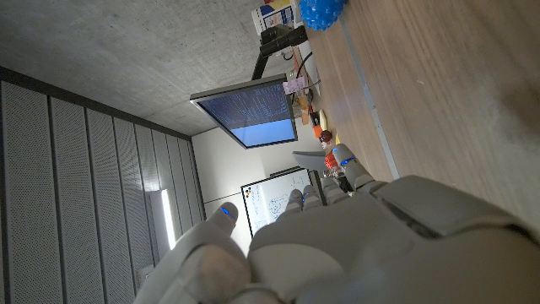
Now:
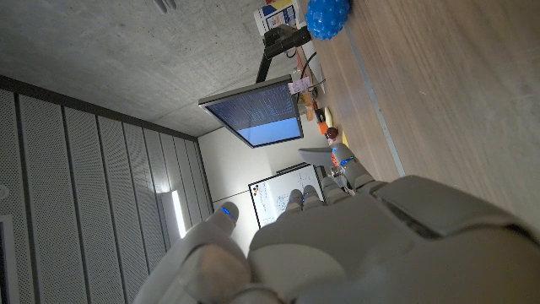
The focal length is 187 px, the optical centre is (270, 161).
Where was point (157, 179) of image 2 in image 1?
[146, 177]
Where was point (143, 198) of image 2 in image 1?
[130, 195]
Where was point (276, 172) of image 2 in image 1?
[269, 175]
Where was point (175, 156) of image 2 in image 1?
[166, 155]
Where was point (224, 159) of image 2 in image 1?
[217, 159]
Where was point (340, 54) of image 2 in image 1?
[335, 50]
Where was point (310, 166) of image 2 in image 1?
[304, 170]
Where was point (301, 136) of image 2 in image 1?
[295, 138]
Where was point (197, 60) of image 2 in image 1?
[193, 57]
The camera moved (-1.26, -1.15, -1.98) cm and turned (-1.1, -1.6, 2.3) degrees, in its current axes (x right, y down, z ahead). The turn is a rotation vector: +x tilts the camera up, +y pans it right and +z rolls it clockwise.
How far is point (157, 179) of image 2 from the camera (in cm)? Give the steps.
In image 1: (146, 177)
Lens distortion: small
With the camera's turn undone = (146, 177) rotated by (1.1, 1.6, -2.3) degrees = (154, 178)
Disparity in x = 154 - 157 = -3 px, too small to triangulate
Depth ≈ 184.4 cm
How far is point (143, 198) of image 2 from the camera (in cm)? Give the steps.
In image 1: (130, 195)
Lens distortion: small
With the camera's turn undone = (130, 195) rotated by (1.1, 1.6, -2.3) degrees = (140, 196)
Disparity in x = 140 - 143 = -3 px, too small to triangulate
Depth ≈ 163.3 cm
